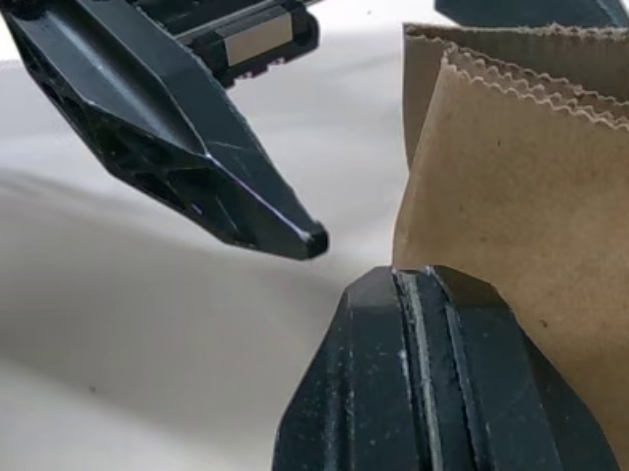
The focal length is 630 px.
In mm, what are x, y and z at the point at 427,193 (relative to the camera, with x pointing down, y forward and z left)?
(-6, 95, -17)

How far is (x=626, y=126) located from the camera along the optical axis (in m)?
0.07

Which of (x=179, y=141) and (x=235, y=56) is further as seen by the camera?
(x=235, y=56)

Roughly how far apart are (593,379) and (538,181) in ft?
0.09

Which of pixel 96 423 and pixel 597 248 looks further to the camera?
pixel 96 423

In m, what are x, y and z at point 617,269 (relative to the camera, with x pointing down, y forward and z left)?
(0.004, 0.078, -0.039)

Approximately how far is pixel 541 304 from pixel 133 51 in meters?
0.07

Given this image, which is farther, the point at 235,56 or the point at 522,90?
the point at 235,56

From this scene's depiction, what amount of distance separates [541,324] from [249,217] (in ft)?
0.15

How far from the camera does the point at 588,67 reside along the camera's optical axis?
0.10 metres

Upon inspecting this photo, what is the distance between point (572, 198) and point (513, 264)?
1.3cm

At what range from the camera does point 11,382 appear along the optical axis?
0.686 ft

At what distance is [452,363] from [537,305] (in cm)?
2.5

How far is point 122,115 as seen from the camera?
0.10 m

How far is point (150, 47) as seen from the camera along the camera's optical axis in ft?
0.34

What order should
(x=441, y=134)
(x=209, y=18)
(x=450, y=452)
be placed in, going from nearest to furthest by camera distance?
(x=450, y=452) < (x=441, y=134) < (x=209, y=18)

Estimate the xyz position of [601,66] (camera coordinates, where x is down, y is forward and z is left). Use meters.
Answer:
(-0.027, 0.098, -0.046)

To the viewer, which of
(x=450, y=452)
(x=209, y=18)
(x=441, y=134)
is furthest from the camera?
(x=209, y=18)

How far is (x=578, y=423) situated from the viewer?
6.2 centimetres

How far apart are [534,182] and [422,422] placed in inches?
1.49

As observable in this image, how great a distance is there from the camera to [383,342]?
0.07 meters

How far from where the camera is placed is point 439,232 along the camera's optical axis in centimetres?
9.5

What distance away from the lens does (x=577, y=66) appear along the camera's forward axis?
0.10 metres
